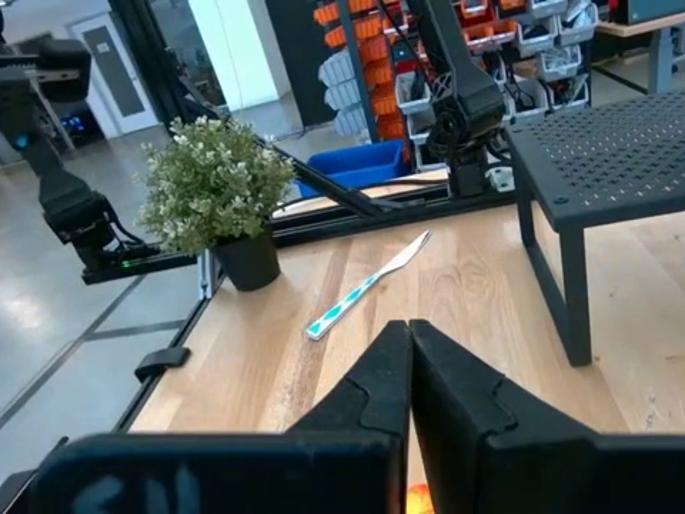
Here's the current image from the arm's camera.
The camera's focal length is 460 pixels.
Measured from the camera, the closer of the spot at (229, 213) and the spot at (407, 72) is the spot at (229, 213).
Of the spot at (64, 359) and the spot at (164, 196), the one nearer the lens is the spot at (164, 196).
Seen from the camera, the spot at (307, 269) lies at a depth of 0.620 m.
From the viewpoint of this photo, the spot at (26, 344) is 2.568 m away.
